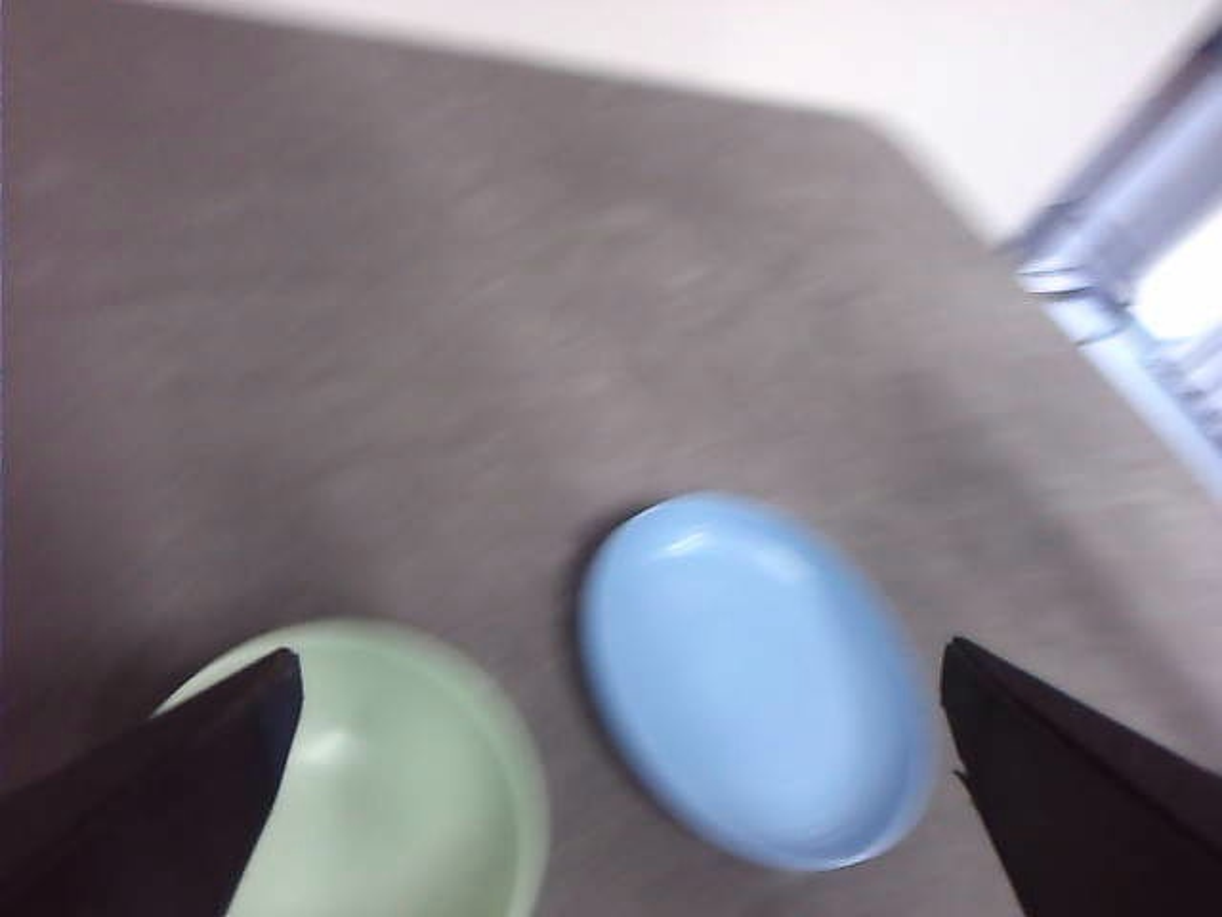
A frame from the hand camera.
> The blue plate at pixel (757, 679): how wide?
20.6 cm
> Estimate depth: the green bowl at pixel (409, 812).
34.7 cm
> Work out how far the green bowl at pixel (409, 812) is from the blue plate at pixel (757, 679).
20.2 cm
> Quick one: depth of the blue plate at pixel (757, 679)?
47.2 cm
